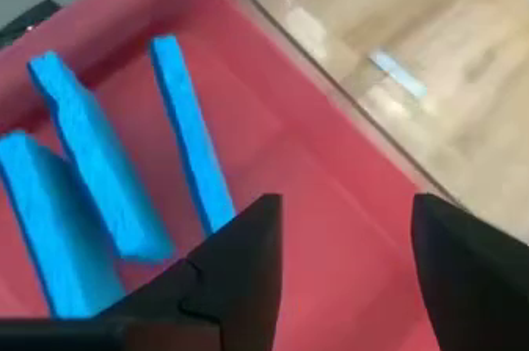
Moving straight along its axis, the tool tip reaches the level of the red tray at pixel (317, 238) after 14.7 centimetres.
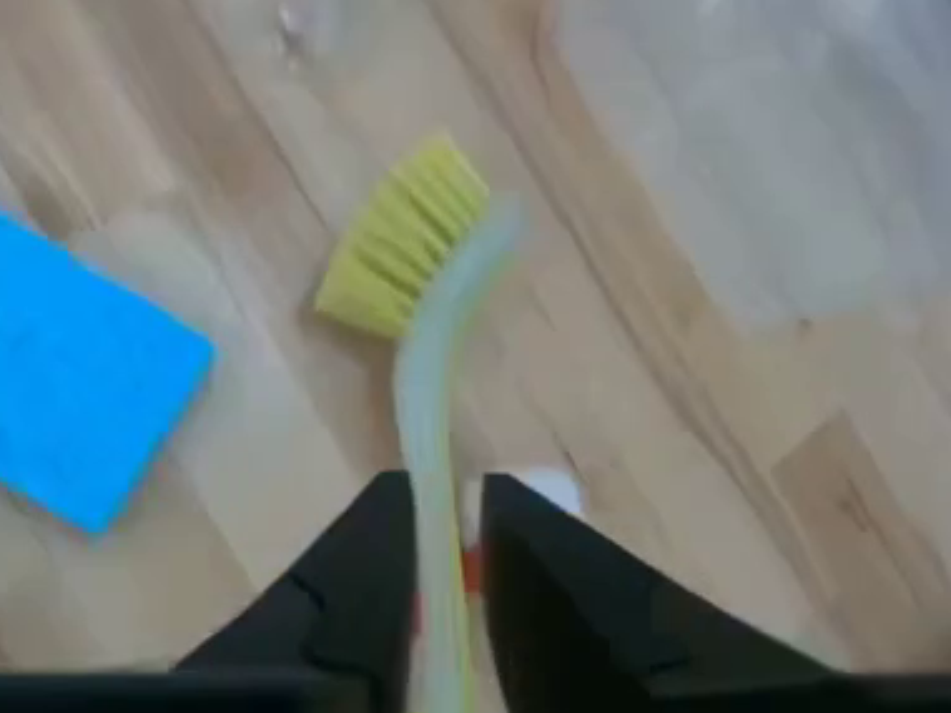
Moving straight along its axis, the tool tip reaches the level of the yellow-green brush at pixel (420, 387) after 15.8 centimetres.
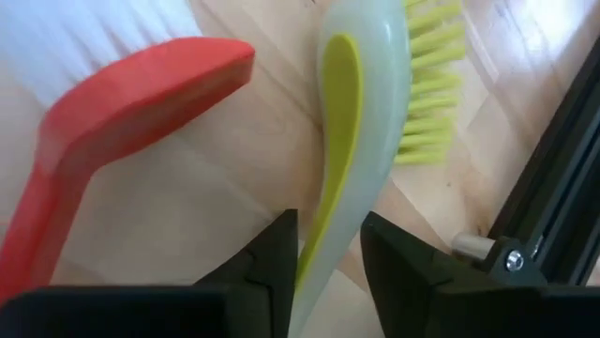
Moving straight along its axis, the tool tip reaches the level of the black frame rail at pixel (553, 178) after 5.5 centimetres.
